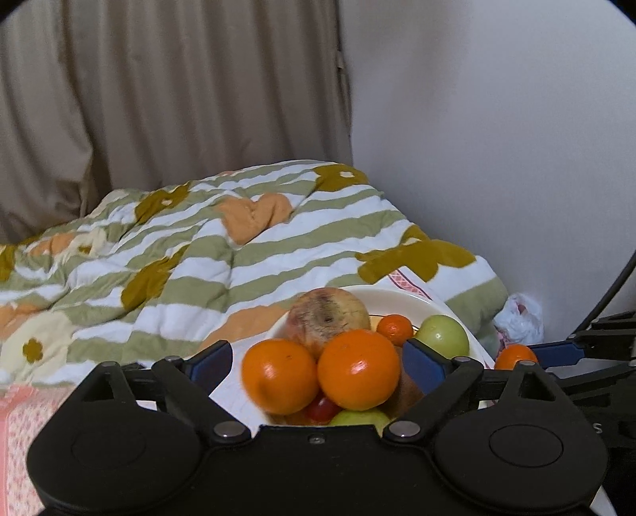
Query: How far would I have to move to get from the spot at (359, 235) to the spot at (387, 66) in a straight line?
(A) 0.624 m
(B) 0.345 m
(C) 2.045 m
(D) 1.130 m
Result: A
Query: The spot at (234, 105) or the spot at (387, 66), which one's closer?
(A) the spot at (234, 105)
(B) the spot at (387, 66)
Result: B
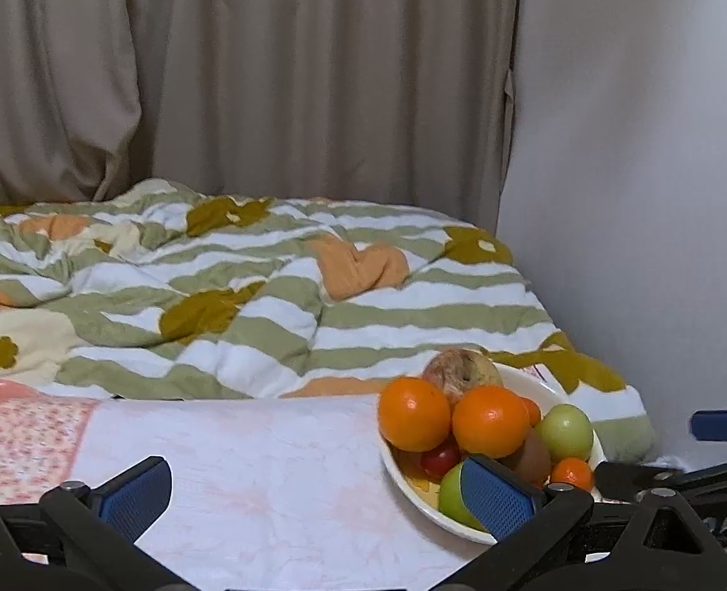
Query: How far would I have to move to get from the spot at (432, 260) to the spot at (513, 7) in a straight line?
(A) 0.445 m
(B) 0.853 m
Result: B
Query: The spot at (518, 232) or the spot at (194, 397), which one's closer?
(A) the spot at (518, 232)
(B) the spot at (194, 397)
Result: B
